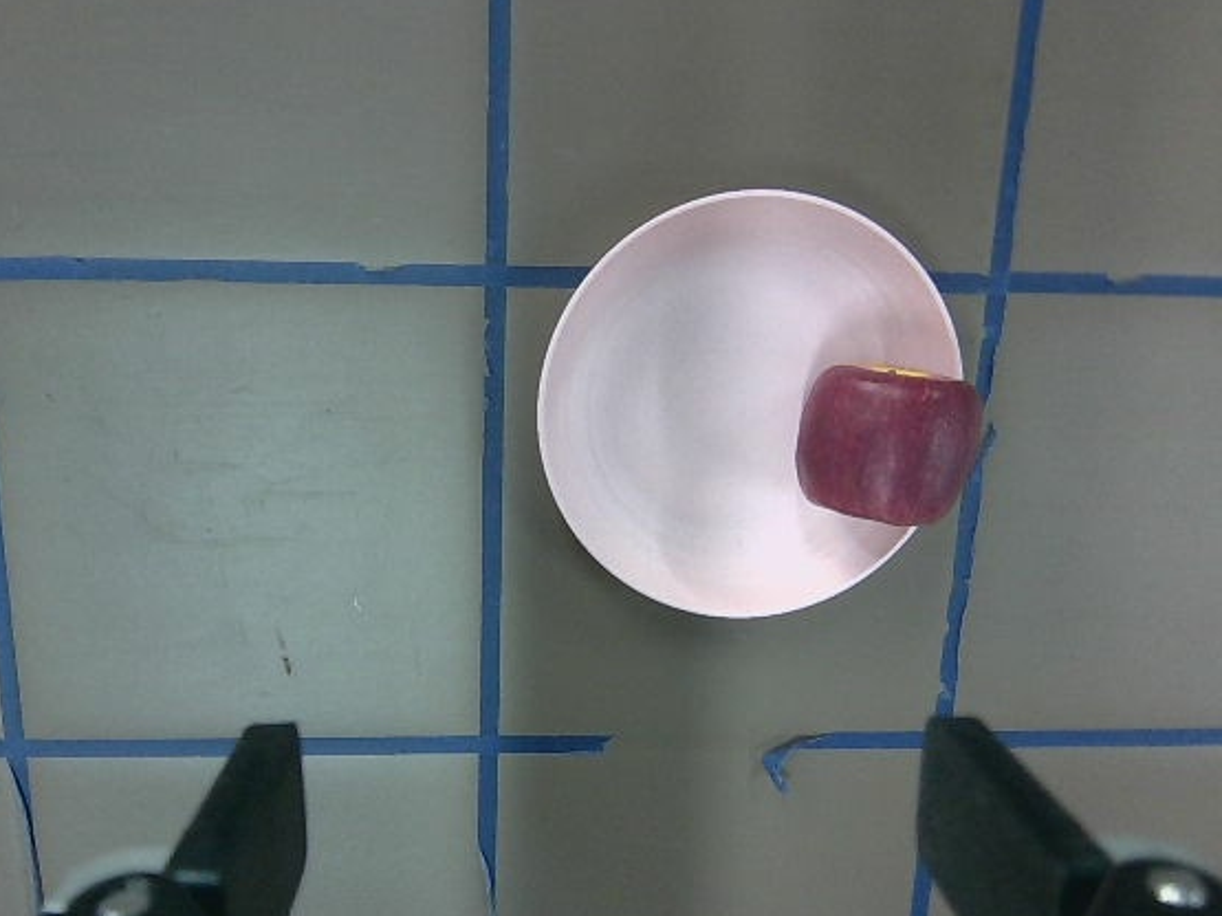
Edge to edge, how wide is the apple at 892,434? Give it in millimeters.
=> 74 millimeters.
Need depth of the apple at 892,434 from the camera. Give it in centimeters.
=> 42.8 centimeters.
